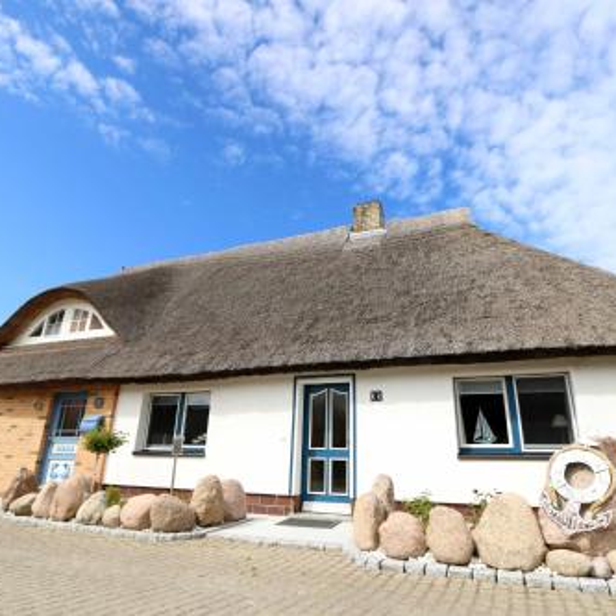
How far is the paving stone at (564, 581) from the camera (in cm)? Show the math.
Endpoints: (551, 581), (579, 582)
Physical size ~ 27.6 cm
Size in pixels = sqrt((579 - 551)**2 + (582 - 581)**2) = 28 px
Focal length ~ 430 px
Depth = focal length * physical size / size in pixels = 430 * 27.6 / 28 = 423.9 cm
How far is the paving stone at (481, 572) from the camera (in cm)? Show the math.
Endpoints: (469, 566), (496, 570)
Physical size ~ 28.9 cm
Size in pixels = sqrt((496 - 469)**2 + (570 - 566)**2) = 27 px
Depth = focal length * physical size / size in pixels = 430 * 28.9 / 27 = 460.3 cm
